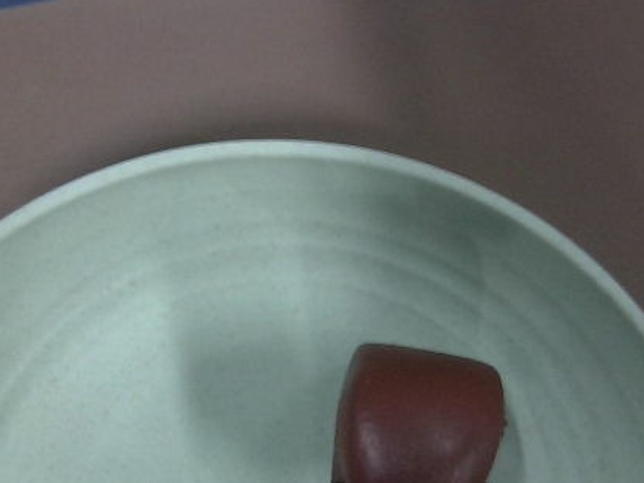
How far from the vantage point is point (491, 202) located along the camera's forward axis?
0.146 meters

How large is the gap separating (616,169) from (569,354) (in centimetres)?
4.7

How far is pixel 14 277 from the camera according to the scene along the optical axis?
0.156 metres

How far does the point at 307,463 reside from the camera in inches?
6.82

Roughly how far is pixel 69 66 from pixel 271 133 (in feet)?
0.160

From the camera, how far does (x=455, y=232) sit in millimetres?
156

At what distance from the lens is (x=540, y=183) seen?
17.3 centimetres

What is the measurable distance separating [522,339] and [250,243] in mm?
67

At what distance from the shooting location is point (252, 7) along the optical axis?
0.559 feet

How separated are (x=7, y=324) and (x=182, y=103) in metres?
0.063

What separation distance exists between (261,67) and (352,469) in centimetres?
9.3

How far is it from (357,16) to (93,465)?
0.123 m

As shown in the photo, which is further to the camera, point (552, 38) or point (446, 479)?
point (552, 38)

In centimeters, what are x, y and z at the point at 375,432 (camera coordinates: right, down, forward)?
(1.1, 3.8, 14.2)

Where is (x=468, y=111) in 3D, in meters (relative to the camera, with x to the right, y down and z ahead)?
(0.035, -0.031, 0.172)

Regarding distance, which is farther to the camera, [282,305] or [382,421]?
[282,305]

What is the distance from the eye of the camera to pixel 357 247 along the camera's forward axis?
0.543 feet

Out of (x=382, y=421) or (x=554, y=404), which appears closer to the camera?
(x=382, y=421)

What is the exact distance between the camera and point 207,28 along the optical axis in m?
0.171

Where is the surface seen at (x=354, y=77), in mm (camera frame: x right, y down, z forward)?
(8, -39, 171)

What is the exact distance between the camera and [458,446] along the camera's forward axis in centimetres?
14.1
